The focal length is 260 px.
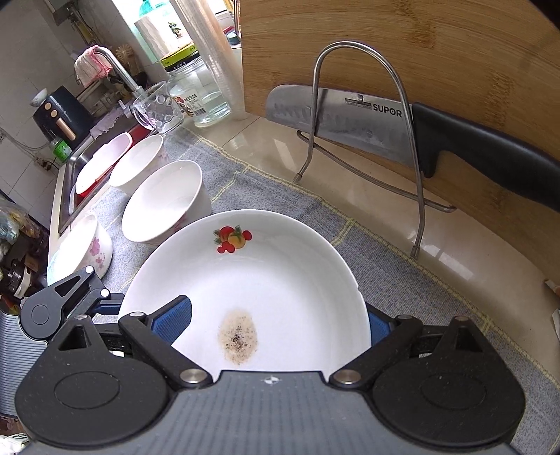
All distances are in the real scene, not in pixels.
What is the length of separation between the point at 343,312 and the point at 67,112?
1309 millimetres

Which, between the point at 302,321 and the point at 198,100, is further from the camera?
the point at 198,100

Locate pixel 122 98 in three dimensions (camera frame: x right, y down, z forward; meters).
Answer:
(-0.710, -0.670, 0.968)

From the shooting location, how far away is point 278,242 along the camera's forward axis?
155mm

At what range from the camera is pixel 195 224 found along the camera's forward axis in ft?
0.555

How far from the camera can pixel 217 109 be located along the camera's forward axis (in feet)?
1.325

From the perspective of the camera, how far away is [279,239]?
15.5 centimetres

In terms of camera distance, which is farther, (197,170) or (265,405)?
(197,170)

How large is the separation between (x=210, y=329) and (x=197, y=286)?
0.031 metres

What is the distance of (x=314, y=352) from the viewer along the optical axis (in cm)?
12.4

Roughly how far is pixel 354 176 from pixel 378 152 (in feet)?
0.254

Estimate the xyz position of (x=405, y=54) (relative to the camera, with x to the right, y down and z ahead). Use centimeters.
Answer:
(8.4, -11.6, 11.7)

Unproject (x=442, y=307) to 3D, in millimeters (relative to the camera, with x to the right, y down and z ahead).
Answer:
(127, 50, 158)

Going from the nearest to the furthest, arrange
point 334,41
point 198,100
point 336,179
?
point 334,41
point 336,179
point 198,100

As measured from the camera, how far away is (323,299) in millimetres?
132

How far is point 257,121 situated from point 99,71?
21.43 inches

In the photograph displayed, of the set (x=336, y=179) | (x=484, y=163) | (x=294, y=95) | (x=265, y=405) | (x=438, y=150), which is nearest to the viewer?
(x=265, y=405)

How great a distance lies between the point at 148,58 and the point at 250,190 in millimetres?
760

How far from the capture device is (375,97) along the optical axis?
0.141 metres

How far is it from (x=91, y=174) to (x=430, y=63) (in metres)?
0.745

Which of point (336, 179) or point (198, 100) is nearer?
point (336, 179)

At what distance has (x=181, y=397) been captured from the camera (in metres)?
0.049

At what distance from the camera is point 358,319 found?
4.20 inches
